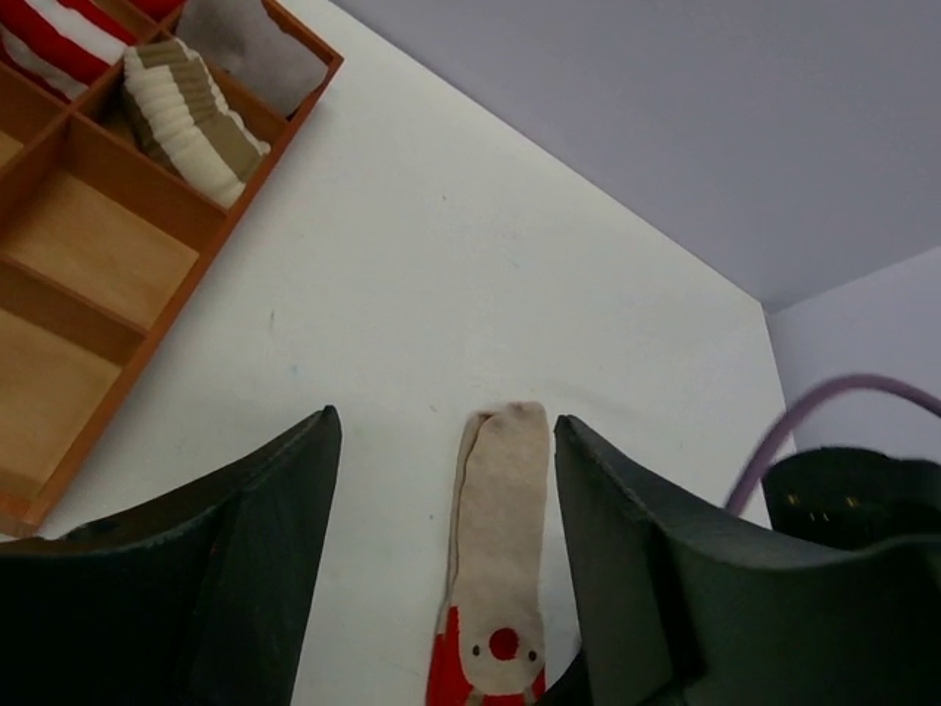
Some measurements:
Measuring the gap starting at the gripper and ending at the red-and-white striped roll @ (x=61, y=43), which direction would the ruler point, from the camera's view, left or right?
left
If the aim is to nudge the red-and-white striped roll @ (x=61, y=43) so it ends up nearer the beige sock @ (x=488, y=646), should the gripper contact the red-and-white striped roll @ (x=61, y=43) on its right or left side from the camera's perspective?
left
If the image were cropped to keep only x < width / 2, would the part of the wooden tray @ (x=109, y=241) be cut out?
no
After a vertical flip of this frame, where would the wooden tray @ (x=109, y=241) appear: right or left?
left
